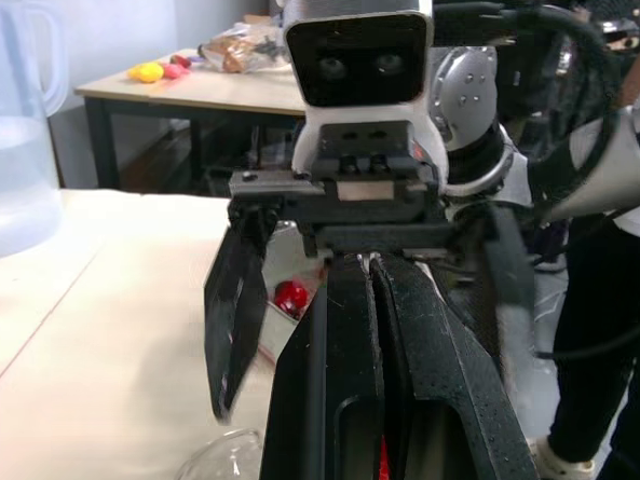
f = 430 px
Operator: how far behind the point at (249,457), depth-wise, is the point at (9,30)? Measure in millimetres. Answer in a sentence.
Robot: That's about 133 mm.
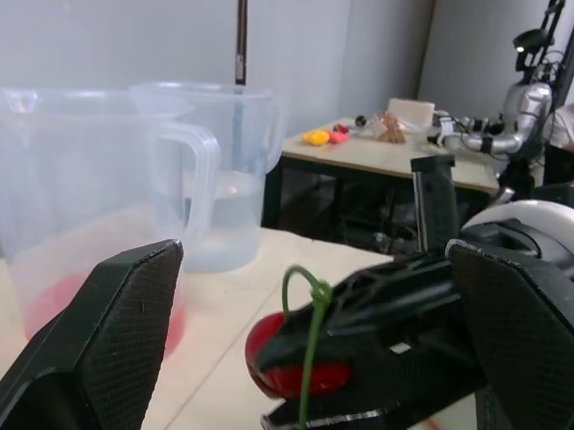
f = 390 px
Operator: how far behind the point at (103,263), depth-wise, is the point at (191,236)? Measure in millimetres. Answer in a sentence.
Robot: That's about 290 mm.
